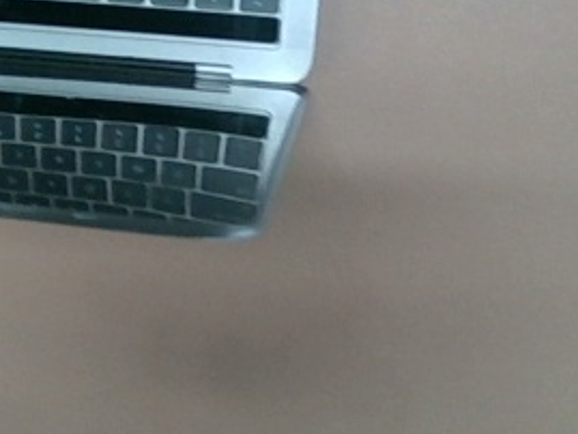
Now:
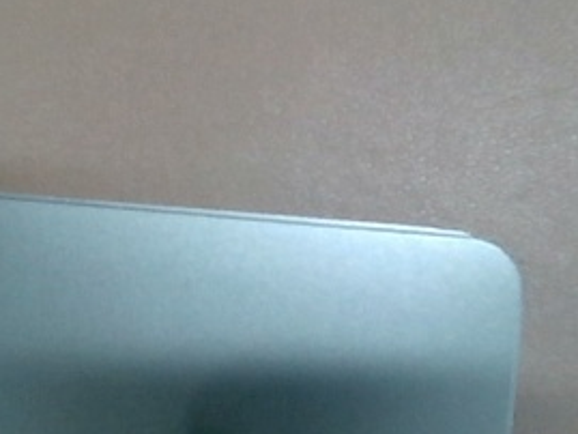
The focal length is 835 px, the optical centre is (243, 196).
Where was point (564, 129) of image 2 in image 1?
out of view
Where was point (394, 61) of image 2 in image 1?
out of view
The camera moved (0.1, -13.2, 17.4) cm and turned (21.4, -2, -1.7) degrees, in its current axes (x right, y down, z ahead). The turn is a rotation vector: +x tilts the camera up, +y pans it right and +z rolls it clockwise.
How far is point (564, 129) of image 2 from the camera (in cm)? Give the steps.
Match in image 1: out of view, so can't triangulate
Estimated depth ≈ 19.7 cm
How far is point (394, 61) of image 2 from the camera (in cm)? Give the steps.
Match in image 1: out of view, so can't triangulate
Estimated depth ≈ 20.5 cm
